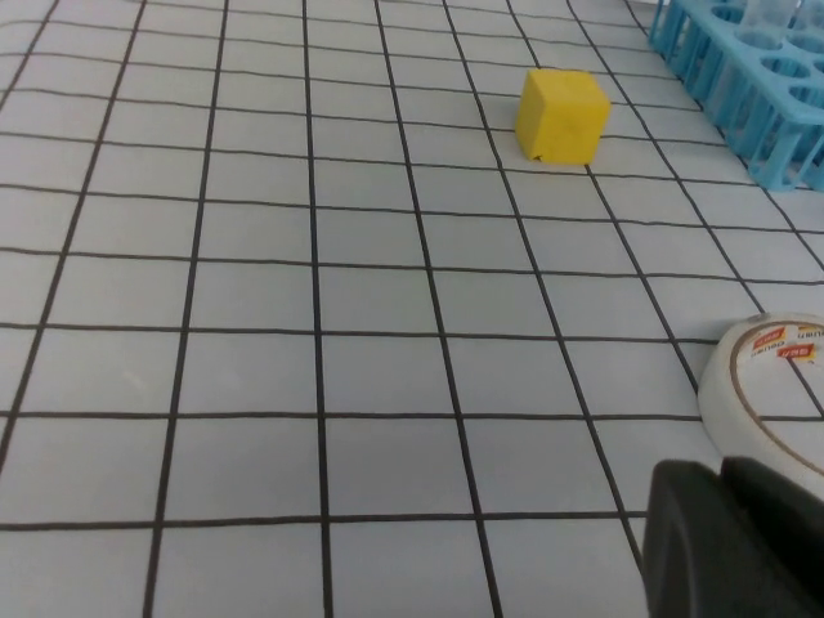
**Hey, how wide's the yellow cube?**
Probably around 2.0 inches.

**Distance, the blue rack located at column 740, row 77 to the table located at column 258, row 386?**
That's roughly 13.7 inches.

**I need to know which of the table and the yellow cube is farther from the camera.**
That's the yellow cube.

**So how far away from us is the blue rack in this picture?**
That's 18.4 inches.

